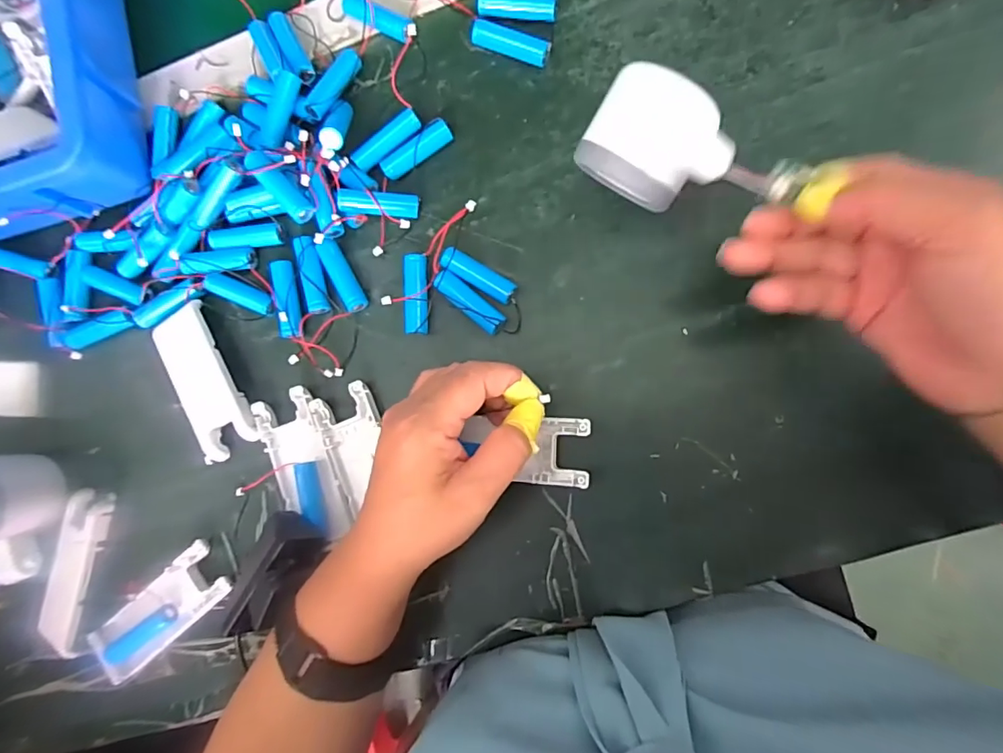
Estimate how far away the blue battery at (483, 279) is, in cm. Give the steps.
Edges: (442, 253), (512, 295)
True span ≈ 5.1 cm
Span in pixels = √((512 - 442)² + (295 - 253)²) = 82 px
Focal length ≈ 520 px
Distance = focal length × true span / span in pixels = 520 × 5.1 / 82 = 32.3 cm
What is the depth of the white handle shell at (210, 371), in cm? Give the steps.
Edges: (168, 317), (229, 458)
True span ≈ 10.4 cm
Span in pixels = √((229 - 168)² + (458 - 317)²) = 154 px
Distance = focal length × true span / span in pixels = 520 × 10.4 / 154 = 35.1 cm
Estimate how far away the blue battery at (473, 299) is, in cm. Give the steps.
Edges: (437, 275), (498, 327)
True span ≈ 5.0 cm
Span in pixels = √((498 - 437)² + (327 - 275)²) = 80 px
Distance = focal length × true span / span in pixels = 520 × 5.0 / 80 = 32.5 cm
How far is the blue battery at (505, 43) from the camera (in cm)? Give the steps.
Edges: (470, 30), (547, 56)
True span ≈ 5.2 cm
Span in pixels = √((547 - 470)² + (56 - 30)²) = 81 px
Distance = focal length × true span / span in pixels = 520 × 5.2 / 81 = 33.4 cm
